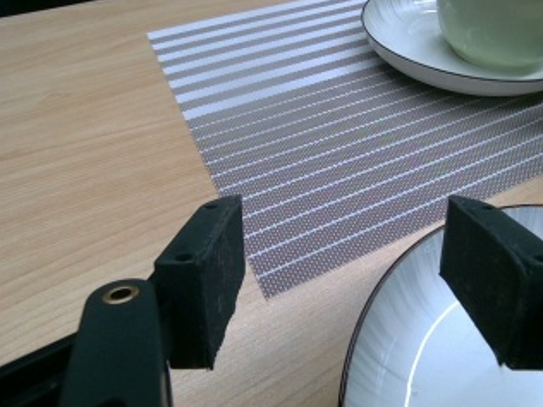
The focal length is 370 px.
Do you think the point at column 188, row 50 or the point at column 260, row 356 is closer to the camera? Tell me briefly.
Looks like the point at column 260, row 356.
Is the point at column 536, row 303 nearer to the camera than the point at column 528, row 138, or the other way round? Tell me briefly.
Closer: the point at column 536, row 303
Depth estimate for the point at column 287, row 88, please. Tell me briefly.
29.0 cm or so.
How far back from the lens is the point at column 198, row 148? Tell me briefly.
It's 25.1 cm away.
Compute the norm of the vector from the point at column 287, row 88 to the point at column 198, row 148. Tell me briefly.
approx 8.9 cm
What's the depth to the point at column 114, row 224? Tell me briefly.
It's about 21.5 cm away.
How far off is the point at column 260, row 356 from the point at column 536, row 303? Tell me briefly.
12.0 cm
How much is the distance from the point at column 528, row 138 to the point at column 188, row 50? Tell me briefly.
~28.2 cm
